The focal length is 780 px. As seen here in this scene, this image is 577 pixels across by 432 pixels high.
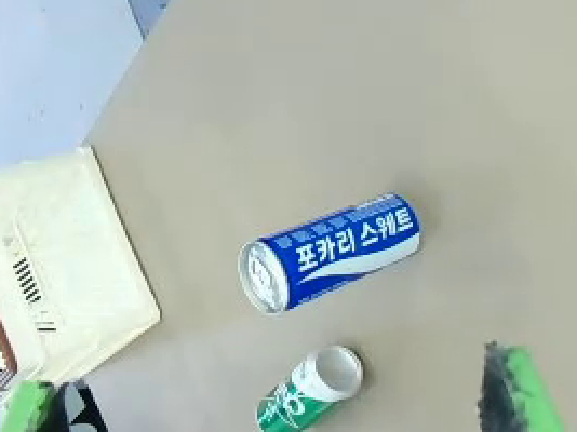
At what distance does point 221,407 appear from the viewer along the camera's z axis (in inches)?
35.72

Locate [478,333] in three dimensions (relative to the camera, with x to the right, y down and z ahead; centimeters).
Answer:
(14.1, 8.8, 56.1)

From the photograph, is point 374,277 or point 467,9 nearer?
point 467,9

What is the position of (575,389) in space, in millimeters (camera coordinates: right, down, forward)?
(197, 121, 502)

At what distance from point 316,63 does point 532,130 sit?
210mm

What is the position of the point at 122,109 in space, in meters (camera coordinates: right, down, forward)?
(-0.202, -0.128, 0.918)

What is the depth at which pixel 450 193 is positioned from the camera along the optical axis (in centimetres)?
54.9

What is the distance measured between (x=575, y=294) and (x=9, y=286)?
2.140 feet

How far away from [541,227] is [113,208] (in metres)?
0.635

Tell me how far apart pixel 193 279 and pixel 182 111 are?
0.653 feet

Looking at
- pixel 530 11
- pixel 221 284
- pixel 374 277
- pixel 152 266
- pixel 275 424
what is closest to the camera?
pixel 530 11

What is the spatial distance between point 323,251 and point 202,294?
0.380 m

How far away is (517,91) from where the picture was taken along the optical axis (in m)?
0.481

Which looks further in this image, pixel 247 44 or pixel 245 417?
pixel 245 417

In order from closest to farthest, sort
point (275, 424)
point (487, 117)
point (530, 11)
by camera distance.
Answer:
point (530, 11) < point (487, 117) < point (275, 424)

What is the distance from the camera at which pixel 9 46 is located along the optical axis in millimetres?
3338

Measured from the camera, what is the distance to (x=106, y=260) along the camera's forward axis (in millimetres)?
960

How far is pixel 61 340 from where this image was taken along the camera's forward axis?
0.890 m

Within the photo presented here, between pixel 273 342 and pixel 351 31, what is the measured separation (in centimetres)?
34.2

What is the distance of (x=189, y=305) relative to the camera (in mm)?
907

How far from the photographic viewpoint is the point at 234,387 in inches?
34.30

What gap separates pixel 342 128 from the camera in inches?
24.42

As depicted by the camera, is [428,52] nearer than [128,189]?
Yes
